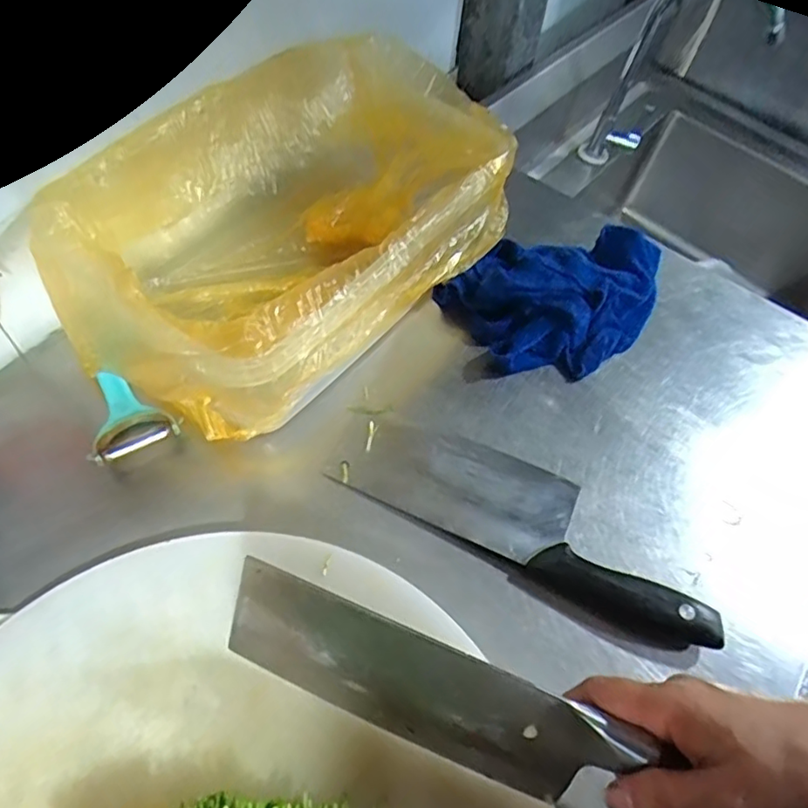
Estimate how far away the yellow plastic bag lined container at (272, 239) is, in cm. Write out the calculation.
Edge pixels: (82, 367), (487, 110)
Real size across the line of sight ≈ 39.5 cm
Apparent size = √((487 − 82)² + (367 − 110)²) = 480 px
Focal length ≈ 600 px
Depth = focal length × real size / apparent size = 600 × 39.5 / 480 = 49.4 cm
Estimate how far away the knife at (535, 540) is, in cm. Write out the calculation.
Edge pixels: (348, 426), (721, 618)
Real size across the line of sight ≈ 30.3 cm
Apparent size = √((721 − 348)² + (618 − 426)²) = 420 px
Depth = focal length × real size / apparent size = 600 × 30.3 / 420 = 43.3 cm
